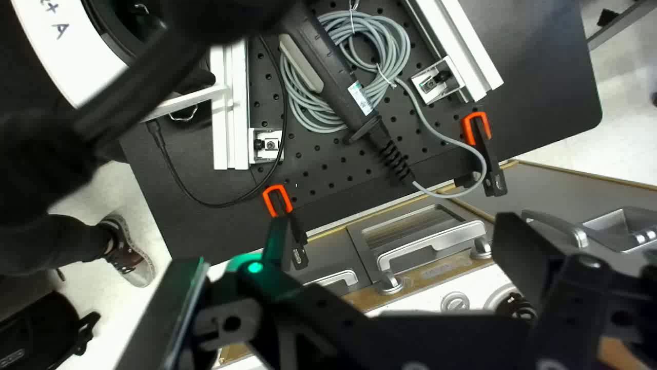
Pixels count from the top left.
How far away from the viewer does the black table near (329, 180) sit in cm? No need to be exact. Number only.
48
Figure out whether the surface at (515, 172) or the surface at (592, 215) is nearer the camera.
surface at (592, 215)
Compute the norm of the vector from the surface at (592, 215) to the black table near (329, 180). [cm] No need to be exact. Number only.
56
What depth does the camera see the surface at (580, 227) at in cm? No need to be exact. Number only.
65
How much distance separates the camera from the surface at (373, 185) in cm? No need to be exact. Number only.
50
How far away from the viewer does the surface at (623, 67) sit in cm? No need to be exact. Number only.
121
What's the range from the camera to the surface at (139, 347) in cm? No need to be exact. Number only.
8
